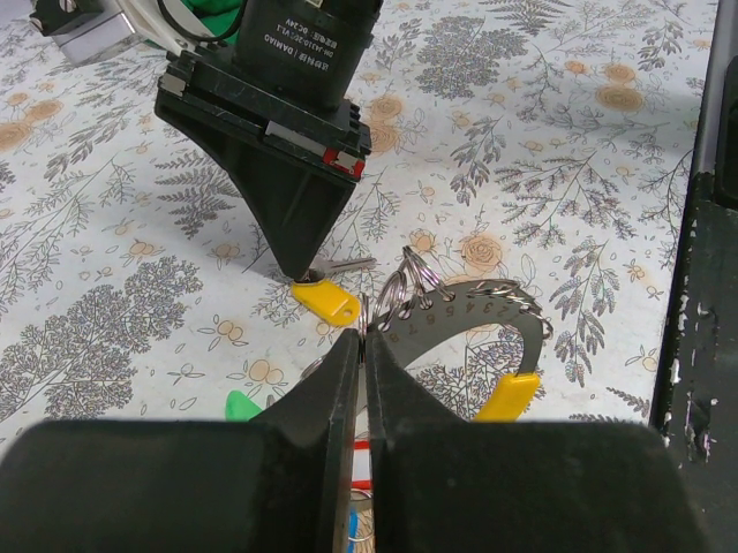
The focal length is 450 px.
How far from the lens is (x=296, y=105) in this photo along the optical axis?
0.196 m

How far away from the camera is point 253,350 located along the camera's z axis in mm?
256

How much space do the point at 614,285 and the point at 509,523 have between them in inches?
11.11

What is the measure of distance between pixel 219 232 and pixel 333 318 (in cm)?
11.0

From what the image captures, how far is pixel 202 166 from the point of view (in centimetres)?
34.9

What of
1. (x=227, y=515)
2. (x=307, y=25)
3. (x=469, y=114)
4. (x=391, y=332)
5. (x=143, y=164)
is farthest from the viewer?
(x=469, y=114)

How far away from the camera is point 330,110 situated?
0.694 ft

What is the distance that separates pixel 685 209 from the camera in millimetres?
316

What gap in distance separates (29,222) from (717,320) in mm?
456

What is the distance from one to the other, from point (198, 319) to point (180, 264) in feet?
0.156

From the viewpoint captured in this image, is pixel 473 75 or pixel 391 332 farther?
pixel 473 75

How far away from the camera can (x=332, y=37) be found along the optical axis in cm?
18.9

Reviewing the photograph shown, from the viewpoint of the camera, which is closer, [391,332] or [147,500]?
[147,500]

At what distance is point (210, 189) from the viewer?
334 mm

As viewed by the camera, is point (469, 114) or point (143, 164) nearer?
point (143, 164)

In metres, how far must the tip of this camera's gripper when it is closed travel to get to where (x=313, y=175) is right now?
0.110

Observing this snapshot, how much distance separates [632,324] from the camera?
25.9cm

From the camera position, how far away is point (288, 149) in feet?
0.680

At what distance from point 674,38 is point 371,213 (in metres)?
0.377

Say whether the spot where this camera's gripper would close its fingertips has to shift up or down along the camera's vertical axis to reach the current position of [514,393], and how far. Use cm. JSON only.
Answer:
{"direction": "down", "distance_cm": 2.3}

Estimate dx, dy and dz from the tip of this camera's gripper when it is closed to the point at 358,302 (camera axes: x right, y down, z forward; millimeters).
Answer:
(-4, -7, 120)

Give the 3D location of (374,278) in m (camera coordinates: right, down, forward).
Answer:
(0.002, -0.003, 0.283)

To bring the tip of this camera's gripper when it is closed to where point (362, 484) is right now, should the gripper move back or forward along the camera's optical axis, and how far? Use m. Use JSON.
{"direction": "forward", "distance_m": 0.064}

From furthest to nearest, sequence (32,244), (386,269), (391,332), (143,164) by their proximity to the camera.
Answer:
(143,164) → (32,244) → (386,269) → (391,332)

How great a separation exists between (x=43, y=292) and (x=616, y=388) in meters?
0.347

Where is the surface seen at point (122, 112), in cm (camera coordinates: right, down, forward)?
(-22.1, -15.1, 39.4)

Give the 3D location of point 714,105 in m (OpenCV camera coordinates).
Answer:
(0.291, -0.150, 0.376)
